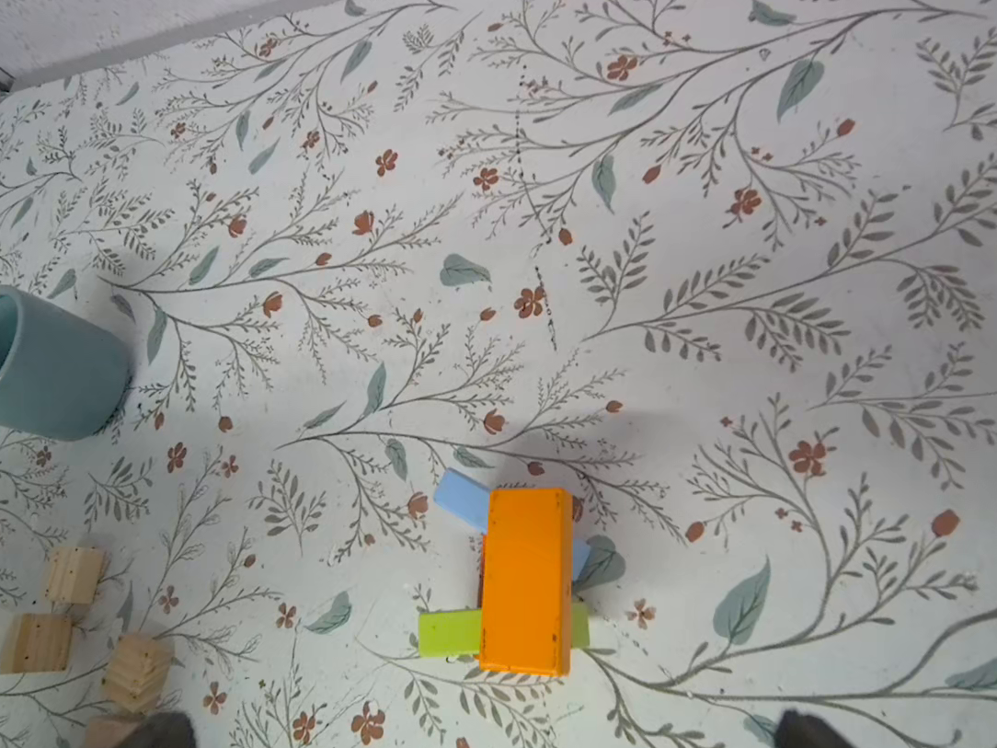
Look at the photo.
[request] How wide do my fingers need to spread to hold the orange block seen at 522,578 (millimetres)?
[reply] About 31 millimetres.
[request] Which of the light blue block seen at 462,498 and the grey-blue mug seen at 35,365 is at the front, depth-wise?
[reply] The light blue block.
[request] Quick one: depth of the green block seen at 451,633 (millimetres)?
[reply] About 231 millimetres.
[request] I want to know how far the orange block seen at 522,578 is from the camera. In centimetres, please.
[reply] About 21.2 centimetres.
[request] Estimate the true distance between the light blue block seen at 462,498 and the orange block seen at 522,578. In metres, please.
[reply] About 0.046 metres.
